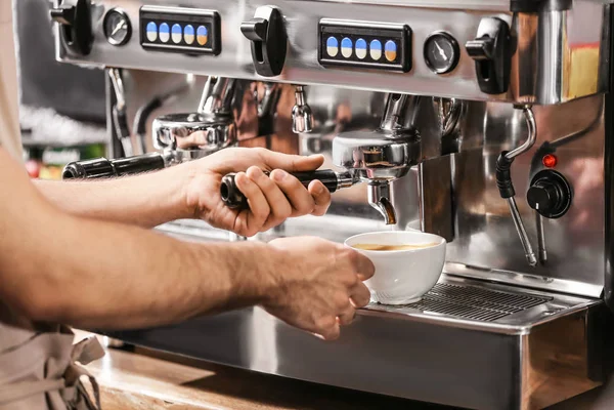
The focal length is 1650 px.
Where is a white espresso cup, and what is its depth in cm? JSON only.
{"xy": [401, 264], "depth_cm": 177.1}
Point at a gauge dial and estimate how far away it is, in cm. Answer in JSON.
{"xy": [441, 52], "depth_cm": 174.5}
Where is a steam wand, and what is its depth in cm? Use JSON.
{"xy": [509, 186], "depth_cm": 181.7}
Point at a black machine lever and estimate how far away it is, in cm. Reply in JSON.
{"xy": [303, 177], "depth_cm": 183.0}
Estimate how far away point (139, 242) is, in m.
1.492
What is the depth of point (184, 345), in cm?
196.4
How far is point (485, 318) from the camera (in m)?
1.764
